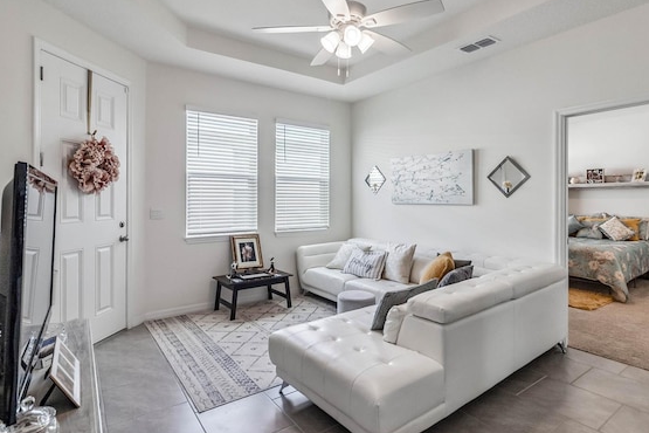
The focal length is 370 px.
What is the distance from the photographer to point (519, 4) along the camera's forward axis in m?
3.03

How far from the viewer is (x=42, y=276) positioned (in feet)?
4.67

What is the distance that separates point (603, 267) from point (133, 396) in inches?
215

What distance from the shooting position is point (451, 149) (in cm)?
433

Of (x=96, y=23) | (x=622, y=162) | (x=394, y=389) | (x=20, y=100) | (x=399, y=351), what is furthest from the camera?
(x=622, y=162)

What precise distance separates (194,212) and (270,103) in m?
1.78

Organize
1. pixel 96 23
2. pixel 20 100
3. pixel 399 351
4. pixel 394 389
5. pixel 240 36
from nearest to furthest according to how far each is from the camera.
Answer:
pixel 394 389, pixel 399 351, pixel 20 100, pixel 96 23, pixel 240 36

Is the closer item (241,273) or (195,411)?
(195,411)

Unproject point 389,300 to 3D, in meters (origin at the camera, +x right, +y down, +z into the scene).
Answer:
(0.44, 0.56, 2.44)

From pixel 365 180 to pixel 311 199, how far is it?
87 centimetres

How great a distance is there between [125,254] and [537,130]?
432 cm

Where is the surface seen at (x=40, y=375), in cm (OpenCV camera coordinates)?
(-113, 63, 145)

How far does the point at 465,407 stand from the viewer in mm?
2358

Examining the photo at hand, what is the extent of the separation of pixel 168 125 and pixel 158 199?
2.82ft

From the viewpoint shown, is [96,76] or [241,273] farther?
[241,273]

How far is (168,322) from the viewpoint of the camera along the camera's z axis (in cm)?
405

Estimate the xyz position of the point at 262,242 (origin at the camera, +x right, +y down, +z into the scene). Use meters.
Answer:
(-0.84, 0.36, 4.95)

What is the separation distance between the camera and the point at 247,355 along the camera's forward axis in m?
3.22

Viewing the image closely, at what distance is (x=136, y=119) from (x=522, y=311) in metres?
4.04

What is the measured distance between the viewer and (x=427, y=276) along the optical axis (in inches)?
134

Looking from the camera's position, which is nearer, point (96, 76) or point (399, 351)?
point (399, 351)

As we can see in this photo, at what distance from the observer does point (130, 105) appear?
3.82 meters

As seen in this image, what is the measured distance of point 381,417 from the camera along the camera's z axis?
1716mm
